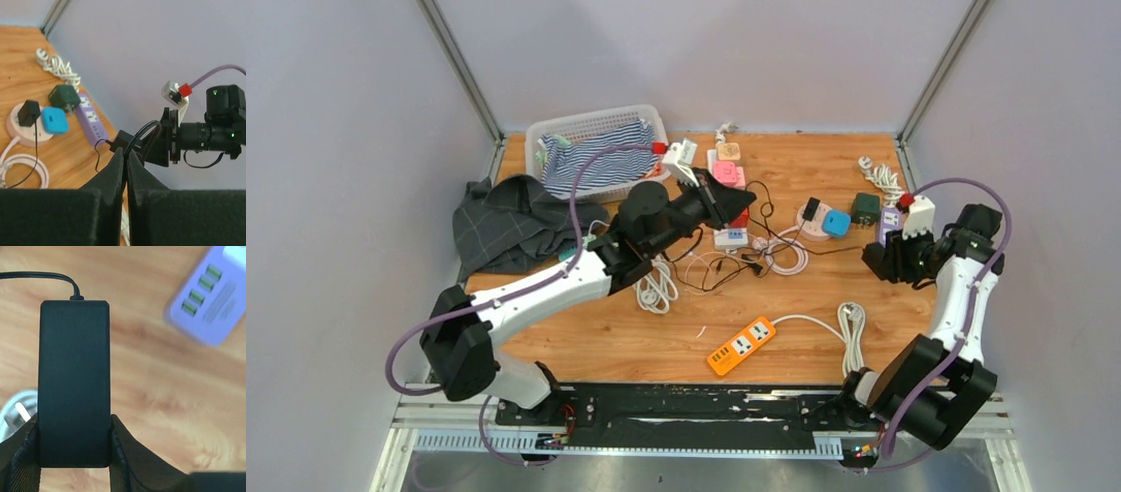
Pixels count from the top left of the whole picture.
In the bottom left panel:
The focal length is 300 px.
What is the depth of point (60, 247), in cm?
25.9
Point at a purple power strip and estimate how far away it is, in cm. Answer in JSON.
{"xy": [240, 265], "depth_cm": 22.2}
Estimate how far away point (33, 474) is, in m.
0.113
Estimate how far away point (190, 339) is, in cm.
26.3
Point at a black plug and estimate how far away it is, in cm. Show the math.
Pixel: (74, 375)
Endpoints: (74, 299), (74, 467)
Span in pixels = 467 - 299 = 168 px
True span: about 7.0 cm
Distance from the camera = focal length * true span / span in pixels = 300 * 7.0 / 168 = 12.5 cm
